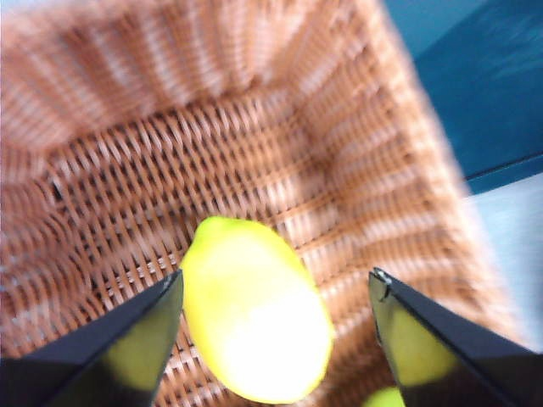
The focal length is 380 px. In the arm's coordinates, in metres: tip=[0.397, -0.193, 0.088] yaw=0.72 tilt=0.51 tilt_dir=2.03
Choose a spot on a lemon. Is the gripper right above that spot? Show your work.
Lemon: at (255, 315)
Spot straight below the gripper: (259, 273)
Gap right in the image ~ -0.010 m
Gap up in the image ~ -0.006 m
Image right, in the arm's axes = (cos(yaw), sin(yaw)) = (cos(0.72), sin(0.72)) = (0.752, 0.659)
Image up, in the arm's axes = (-sin(yaw), cos(yaw)) = (-0.659, 0.752)
Move = gap right * image right + gap up * image up = -0.010 * (0.752, 0.659) + (-0.006) * (-0.659, 0.752) = (-0.004, -0.011) m
New position = tip + move = (0.397, -0.193) + (-0.004, -0.011) = (0.393, -0.204) m
Length of the move = sqrt((-0.004)**2 + (-0.011)**2) = 0.012 m
Lined up (within 0.02 m)? 0.012 < 0.02, so yes
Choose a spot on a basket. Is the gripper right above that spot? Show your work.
Basket: at (280, 170)
Spot straight below the gripper: (259, 273)
Gap right in the image ~ 0.011 m
Gap up in the image ~ 0.055 m
Image right, in the arm's axes = (cos(yaw), sin(yaw)) = (cos(0.72), sin(0.72)) = (0.752, 0.659)
Image up, in the arm's axes = (-sin(yaw), cos(yaw)) = (-0.659, 0.752)
Move = gap right * image right + gap up * image up = 0.011 * (0.752, 0.659) + 0.055 * (-0.659, 0.752) = (-0.028, 0.049) m
New position = tip + move = (0.397, -0.193) + (-0.028, 0.049) = (0.369, -0.144) m
Length of the move = sqrt((-0.028)**2 + 0.049**2) = 0.056 m
Lined up (within 0.02 m)? 0.056 >= 0.02, so no
